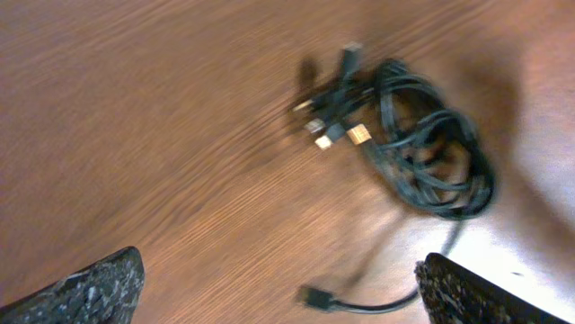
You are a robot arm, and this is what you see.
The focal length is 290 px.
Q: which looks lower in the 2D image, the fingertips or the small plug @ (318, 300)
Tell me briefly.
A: The small plug @ (318, 300) is lower in the 2D image.
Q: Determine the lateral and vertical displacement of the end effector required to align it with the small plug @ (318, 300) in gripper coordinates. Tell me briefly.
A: Shift 2.4 centimetres to the right and 12.4 centimetres down.
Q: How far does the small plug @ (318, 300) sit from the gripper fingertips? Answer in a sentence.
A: Right now, the small plug @ (318, 300) is 15.3 centimetres from the gripper tips.
